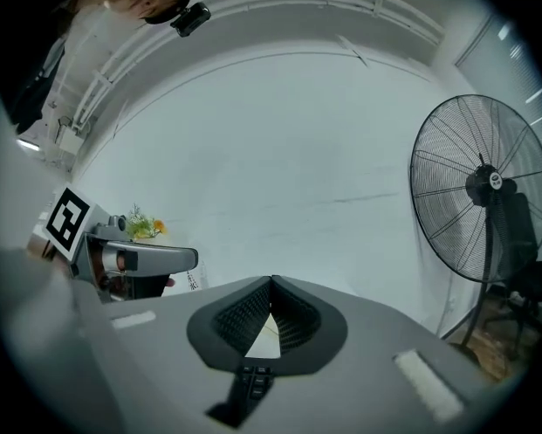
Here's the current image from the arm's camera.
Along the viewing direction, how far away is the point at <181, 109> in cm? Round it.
60

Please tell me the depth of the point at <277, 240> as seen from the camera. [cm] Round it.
47

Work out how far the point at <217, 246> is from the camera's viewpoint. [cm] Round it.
50

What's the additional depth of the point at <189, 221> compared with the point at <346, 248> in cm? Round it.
9

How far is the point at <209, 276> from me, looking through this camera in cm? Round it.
50

